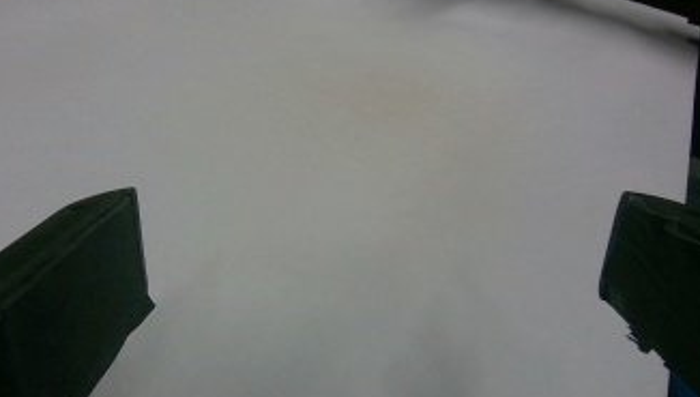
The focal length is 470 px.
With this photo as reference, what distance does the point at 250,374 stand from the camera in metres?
0.15

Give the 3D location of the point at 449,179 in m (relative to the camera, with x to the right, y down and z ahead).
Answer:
(0.051, -0.010, 0.243)

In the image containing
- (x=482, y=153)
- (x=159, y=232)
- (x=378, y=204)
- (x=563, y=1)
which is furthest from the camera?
(x=563, y=1)

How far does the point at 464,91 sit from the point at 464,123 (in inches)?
1.62

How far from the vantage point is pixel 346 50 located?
13.31 inches

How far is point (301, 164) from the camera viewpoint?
23.6cm

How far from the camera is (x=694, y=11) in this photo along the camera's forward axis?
48.4cm

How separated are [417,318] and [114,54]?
252 mm

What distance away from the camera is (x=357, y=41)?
35.1 centimetres

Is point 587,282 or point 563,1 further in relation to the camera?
point 563,1

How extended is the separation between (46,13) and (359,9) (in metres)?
0.24

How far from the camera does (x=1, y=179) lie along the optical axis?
0.20 meters

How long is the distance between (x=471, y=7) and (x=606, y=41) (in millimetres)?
121

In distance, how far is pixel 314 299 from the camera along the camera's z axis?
6.99 inches

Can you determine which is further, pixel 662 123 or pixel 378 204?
pixel 662 123

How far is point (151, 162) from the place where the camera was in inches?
8.72

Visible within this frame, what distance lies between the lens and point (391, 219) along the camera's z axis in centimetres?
21.5

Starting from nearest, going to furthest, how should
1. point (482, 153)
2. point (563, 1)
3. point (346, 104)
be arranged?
point (482, 153), point (346, 104), point (563, 1)

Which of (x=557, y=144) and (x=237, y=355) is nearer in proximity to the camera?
(x=237, y=355)

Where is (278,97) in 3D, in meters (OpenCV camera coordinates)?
(-0.044, -0.061, 0.279)

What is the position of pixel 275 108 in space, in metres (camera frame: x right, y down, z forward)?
(-0.044, -0.053, 0.270)

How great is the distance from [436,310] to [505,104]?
179 millimetres

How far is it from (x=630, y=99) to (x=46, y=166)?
1.204 feet
